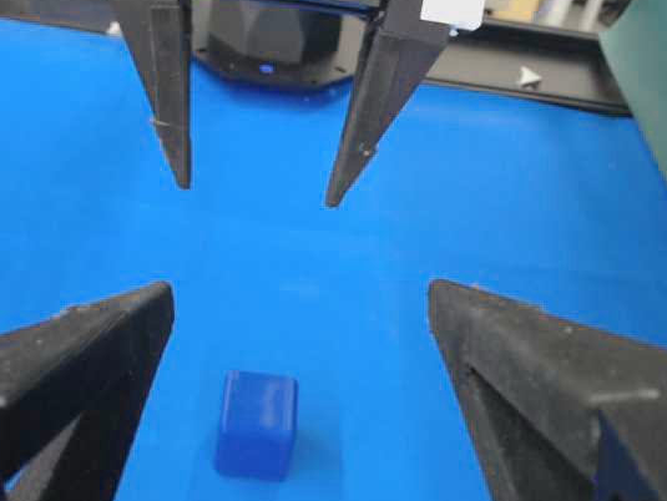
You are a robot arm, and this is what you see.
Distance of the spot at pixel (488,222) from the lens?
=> Relative to the camera, the spot at pixel (488,222) sits at a depth of 63.6cm.
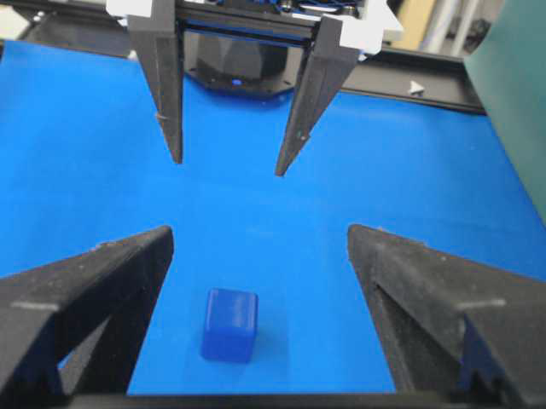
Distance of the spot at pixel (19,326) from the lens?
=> Relative to the camera, the spot at pixel (19,326) sits at a depth of 8.2cm.
